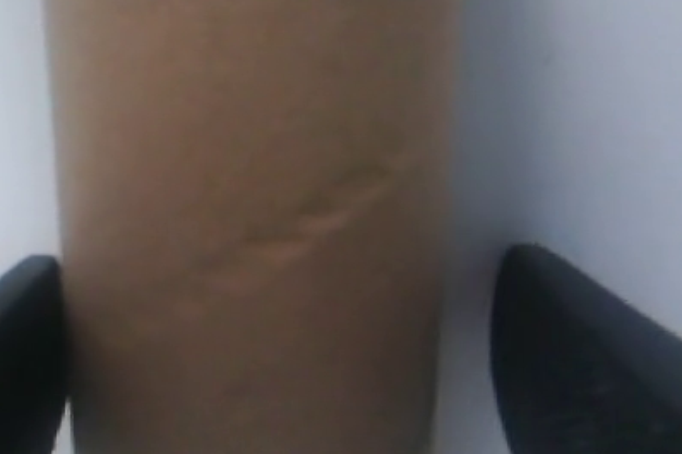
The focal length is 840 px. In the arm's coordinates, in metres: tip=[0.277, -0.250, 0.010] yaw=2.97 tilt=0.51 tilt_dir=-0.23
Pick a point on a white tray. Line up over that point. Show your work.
White tray: pixel (645, 9)
Where the gripper would land: (292, 349)
Offset right in the picture ≈ 0.037 m
Offset up in the picture ≈ 0.047 m
Picture right, in the arm's axes = (cos(yaw), sin(yaw)) = (cos(2.97), sin(2.97)) = (-0.985, 0.171)
Picture up, in the arm's axes = (-sin(yaw), cos(yaw)) = (-0.171, -0.985)
Move = offset right × picture right + offset up × picture up = 0.037 × (-0.985, 0.171) + 0.047 × (-0.171, -0.985) = (-0.044, -0.040) m
Goal = tip + move = (0.277, -0.250) + (-0.044, -0.040) = (0.233, -0.290) m
Length of the move = √((-0.044)² + (-0.040)²) = 0.059 m
Lined up to begin with (within 0.02 m)? 0.059 ≥ 0.02, so no
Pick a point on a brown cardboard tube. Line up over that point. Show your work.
Brown cardboard tube: pixel (251, 163)
Where the gripper would land: (292, 349)
Offset right in the picture ≈ 0.006 m (measured in the arm's xy plane; from this camera angle, the point appears left of the landing spot)
Offset up in the picture ≈ 0.036 m
Picture right, in the arm's axes = (cos(yaw), sin(yaw)) = (cos(2.97), sin(2.97)) = (-0.985, 0.171)
Picture up, in the arm's axes = (-sin(yaw), cos(yaw)) = (-0.171, -0.985)
Move = offset right × picture right + offset up × picture up = 0.006 × (-0.985, 0.171) + 0.036 × (-0.171, -0.985) = (-0.012, -0.034) m
Goal = tip + move = (0.277, -0.250) + (-0.012, -0.034) = (0.265, -0.284) m
Length of the move = √((-0.012)² + (-0.034)²) = 0.036 m
Lined up to begin with (within 0.02 m)? 0.036 ≥ 0.02, so no
